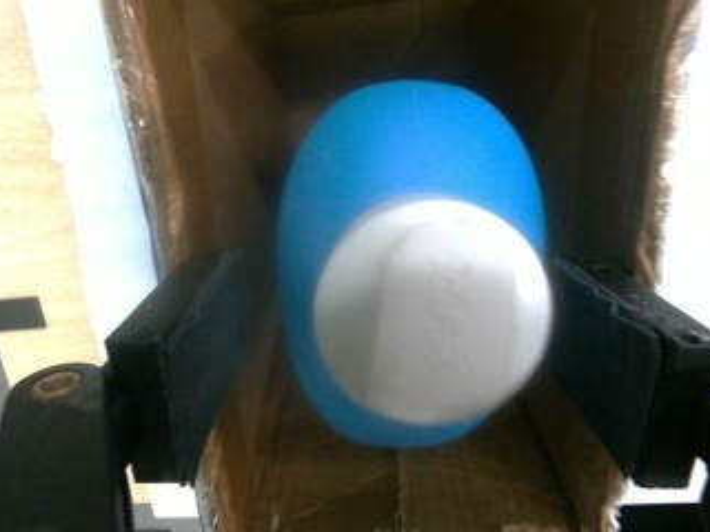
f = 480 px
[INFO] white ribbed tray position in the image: No white ribbed tray visible.
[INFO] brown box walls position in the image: (196,142)
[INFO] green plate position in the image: Green plate not found.
